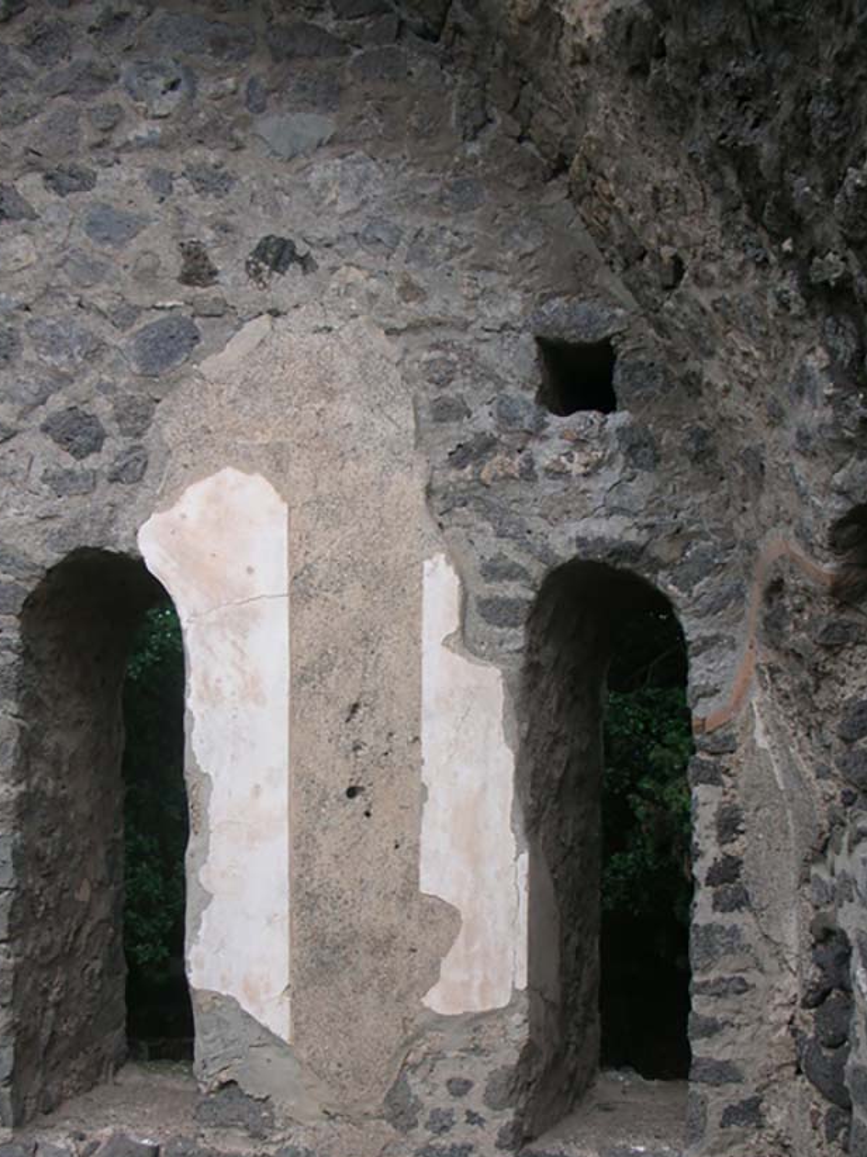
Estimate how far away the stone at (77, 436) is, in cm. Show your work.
Endpoints: (55, 412), (99, 451)
Actual span ≈ 15.5 cm
Span in the image = √((99 - 55)² + (451 - 412)²) = 59 px
Focal length ≈ 1460 px
Distance = focal length · actual span / span in the image = 1460 · 15.5 / 59 = 383.6 cm
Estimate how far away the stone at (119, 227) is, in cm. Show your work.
Endpoints: (84, 225), (146, 225)
Actual span ≈ 15.2 cm
Span in the image = 146 - 84 = 62 px
Distance = focal length · actual span / span in the image = 1460 · 15.2 / 62 = 357.9 cm
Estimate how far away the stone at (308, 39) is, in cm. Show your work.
Endpoints: (267, 41), (343, 42)
Actual span ≈ 20.2 cm
Span in the image = √((343 - 267)² + (42 - 41)²) = 76 px
Distance = focal length · actual span / span in the image = 1460 · 20.2 / 76 = 388.1 cm
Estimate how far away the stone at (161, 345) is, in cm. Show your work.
Endpoints: (132, 359), (197, 328)
Actual span ≈ 18.9 cm
Span in the image = √((197 - 132)² + (359 - 328)²) = 72 px
Distance = focal length · actual span / span in the image = 1460 · 18.9 / 72 = 383.2 cm
